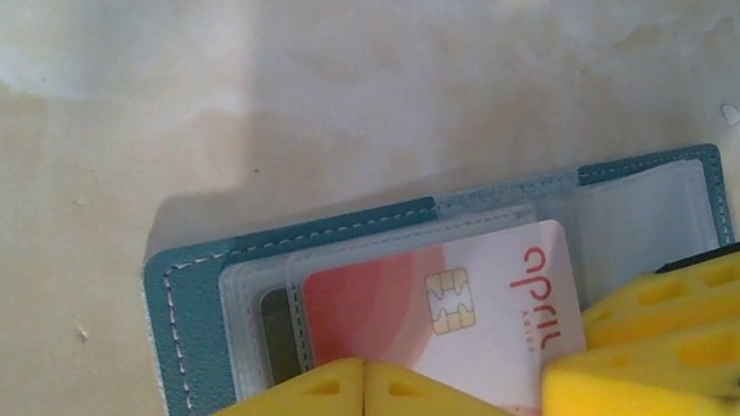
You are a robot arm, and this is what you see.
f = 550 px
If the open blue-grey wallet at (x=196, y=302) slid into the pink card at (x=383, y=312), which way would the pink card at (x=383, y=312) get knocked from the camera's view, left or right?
right
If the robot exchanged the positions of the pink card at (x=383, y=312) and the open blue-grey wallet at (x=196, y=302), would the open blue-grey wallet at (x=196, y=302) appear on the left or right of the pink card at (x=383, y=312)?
right
